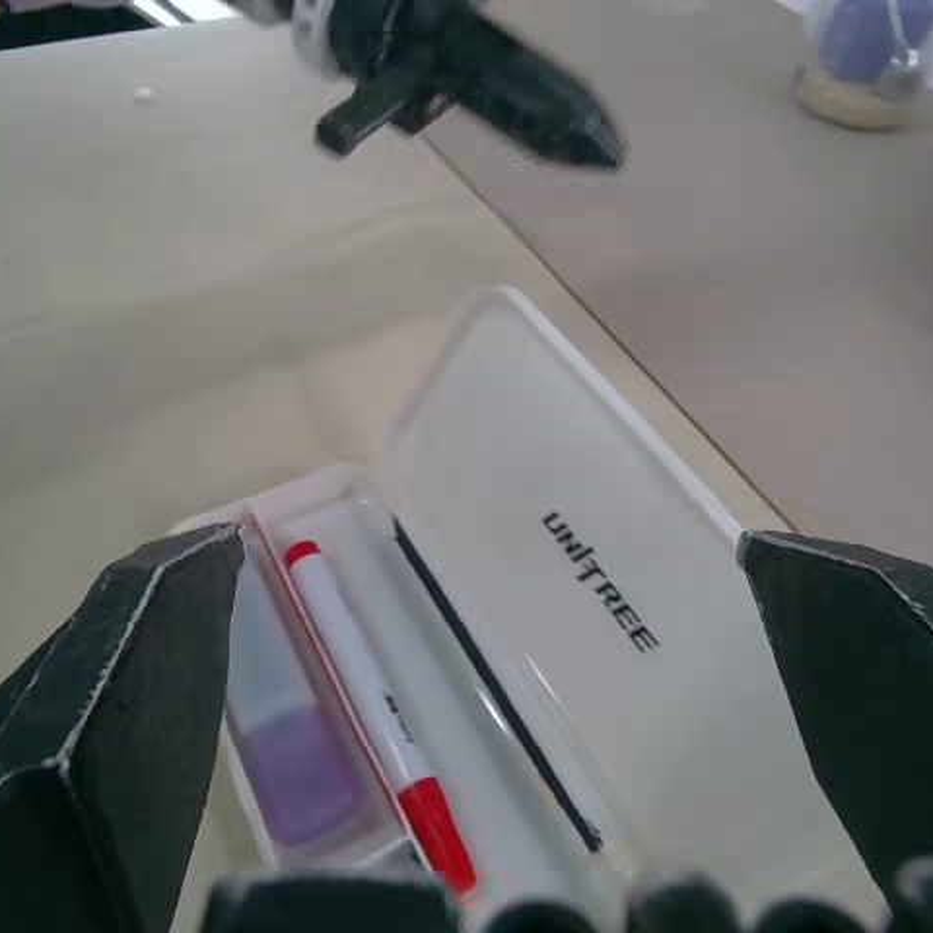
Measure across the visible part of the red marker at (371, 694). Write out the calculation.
Physical size ~ 12.4 cm
Endpoints: (297, 542), (466, 890)
Size in the image = sqrt((466 - 297)**2 + (890 - 542)**2) = 387 px
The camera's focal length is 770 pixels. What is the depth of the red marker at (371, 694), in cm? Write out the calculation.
Depth = focal length * physical size / size in the image = 770 * 12.4 / 387 = 24.7 cm
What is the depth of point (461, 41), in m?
0.28
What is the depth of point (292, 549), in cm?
27.6
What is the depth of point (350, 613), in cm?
26.5
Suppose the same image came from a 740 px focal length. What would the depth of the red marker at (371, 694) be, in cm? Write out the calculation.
Depth = focal length * physical size / size in the image = 740 * 12.4 / 387 = 23.7 cm
